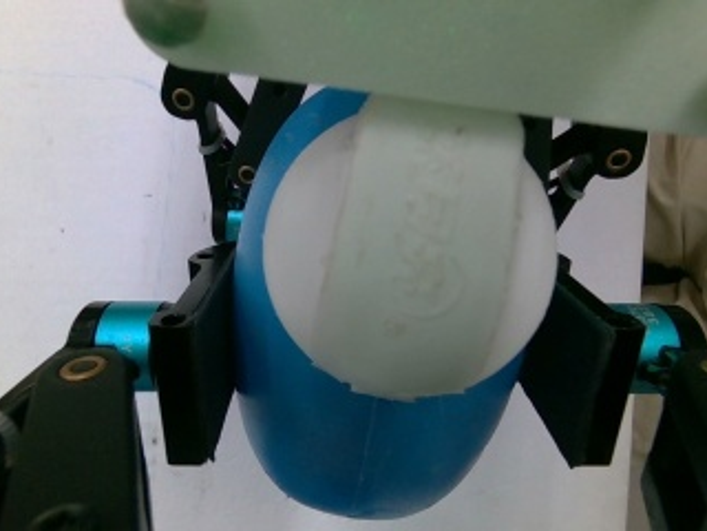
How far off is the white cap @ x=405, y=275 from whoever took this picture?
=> 6 centimeters or so.
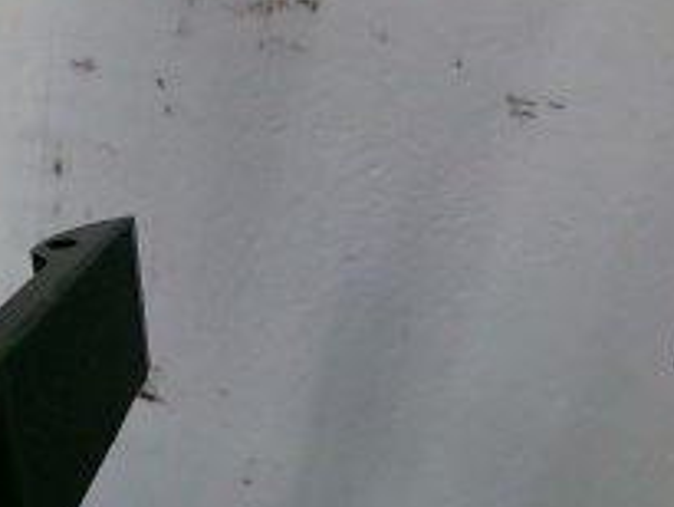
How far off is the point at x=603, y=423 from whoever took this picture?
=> 22 centimeters or so.
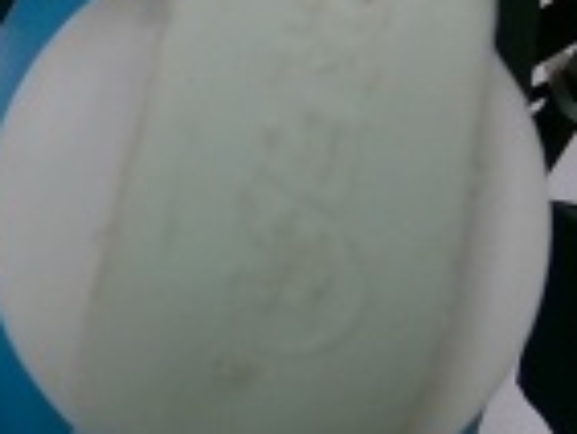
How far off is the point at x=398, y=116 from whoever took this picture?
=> 7 centimeters or so.
